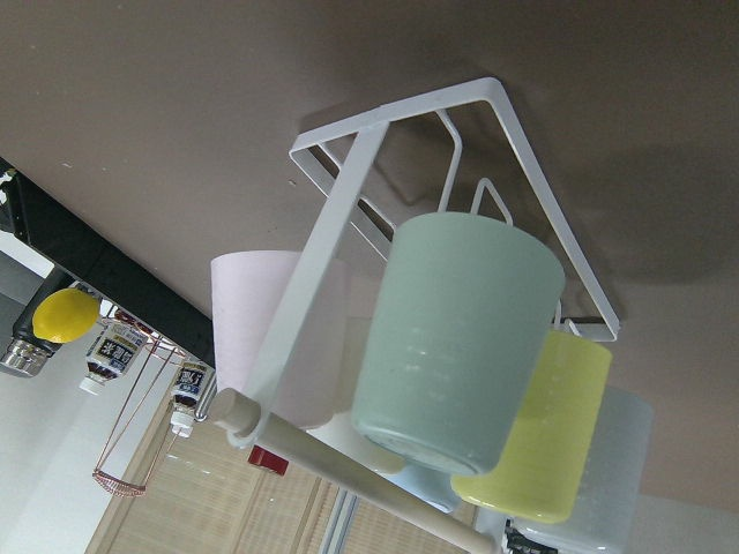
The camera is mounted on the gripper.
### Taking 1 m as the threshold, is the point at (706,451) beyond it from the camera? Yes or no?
No

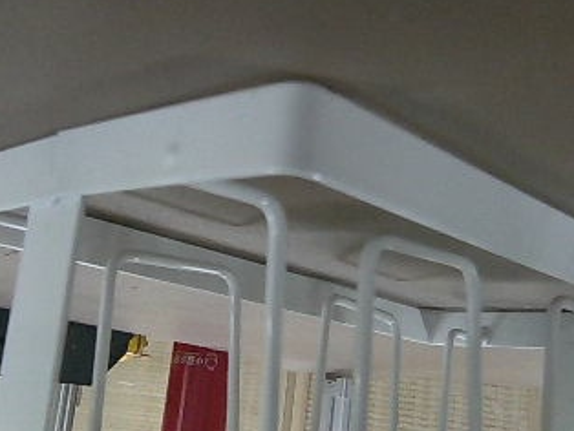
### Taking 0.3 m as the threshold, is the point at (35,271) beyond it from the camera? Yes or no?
No

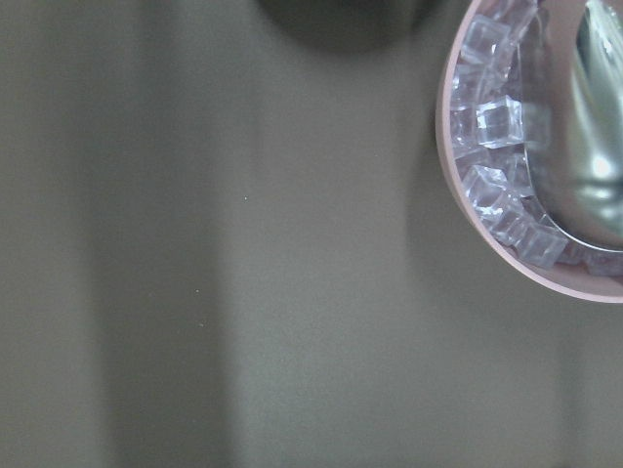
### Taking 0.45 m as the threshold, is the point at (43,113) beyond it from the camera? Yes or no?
No

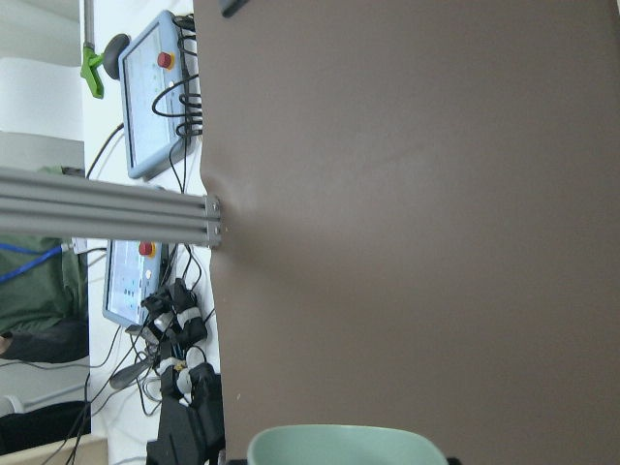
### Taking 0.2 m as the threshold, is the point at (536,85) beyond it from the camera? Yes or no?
Yes

